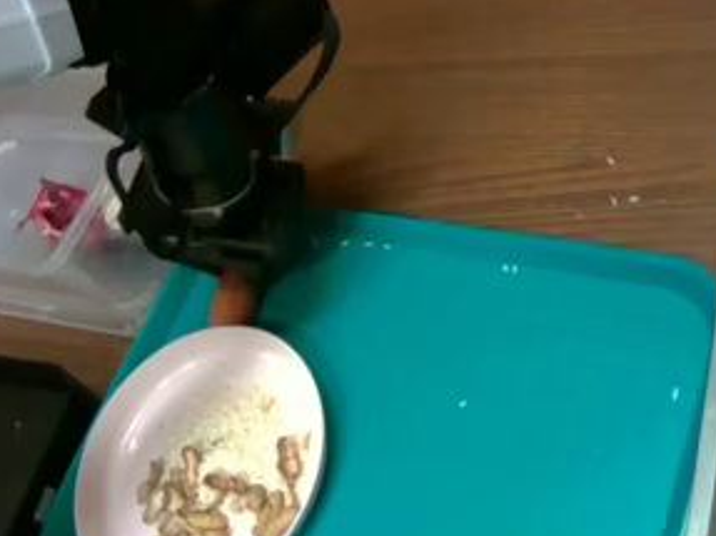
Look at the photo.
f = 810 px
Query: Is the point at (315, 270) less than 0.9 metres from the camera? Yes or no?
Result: Yes.
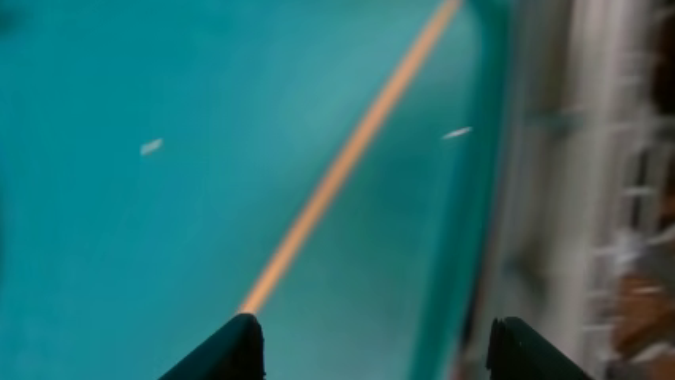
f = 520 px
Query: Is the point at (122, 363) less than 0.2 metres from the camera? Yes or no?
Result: No.
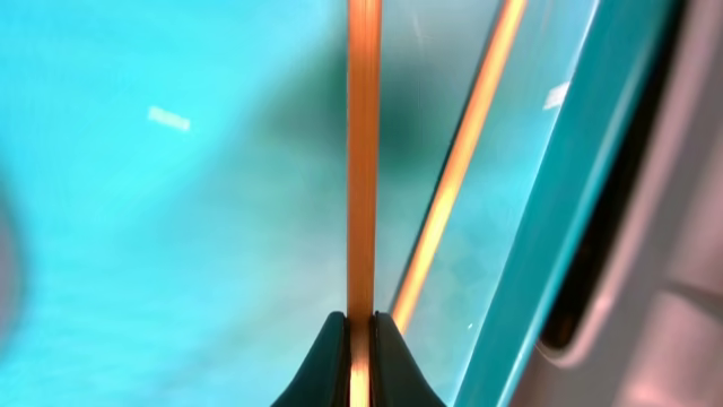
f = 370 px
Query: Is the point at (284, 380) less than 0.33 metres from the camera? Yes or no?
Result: Yes.
